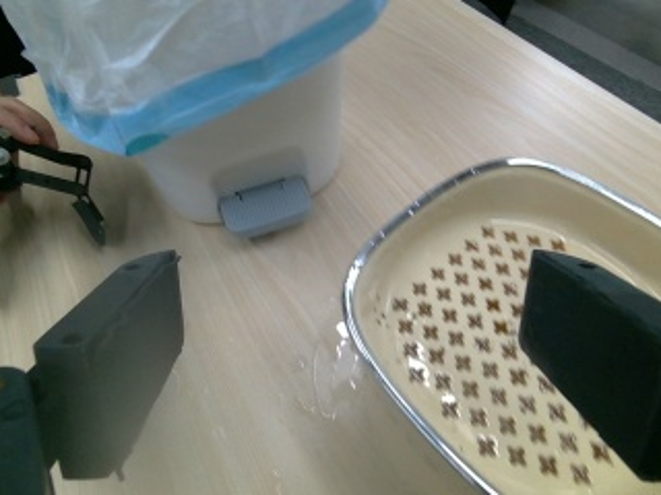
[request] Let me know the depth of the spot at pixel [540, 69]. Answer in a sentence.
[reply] The distance from the camera to the spot at pixel [540, 69] is 47.8 cm.
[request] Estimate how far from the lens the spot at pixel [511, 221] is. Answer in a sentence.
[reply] The spot at pixel [511, 221] appears at a camera distance of 23.5 cm.
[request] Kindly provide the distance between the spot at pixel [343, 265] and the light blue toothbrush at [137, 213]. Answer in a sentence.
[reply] I can't spot any light blue toothbrush.
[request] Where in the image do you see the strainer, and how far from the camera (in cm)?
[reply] [482, 310], 20.8 cm
